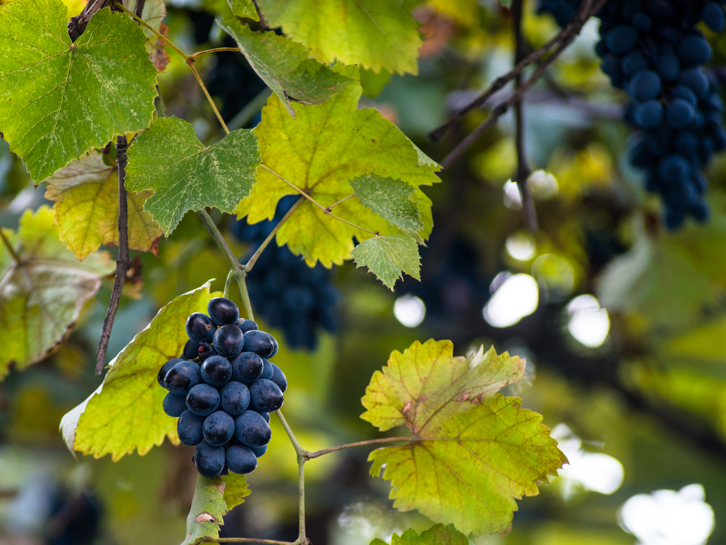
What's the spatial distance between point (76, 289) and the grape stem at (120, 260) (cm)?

15

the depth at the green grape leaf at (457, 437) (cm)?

57

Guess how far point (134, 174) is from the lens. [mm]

537

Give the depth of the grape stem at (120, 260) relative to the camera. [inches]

22

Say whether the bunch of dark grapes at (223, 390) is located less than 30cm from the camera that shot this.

No

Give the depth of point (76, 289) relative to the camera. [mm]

694

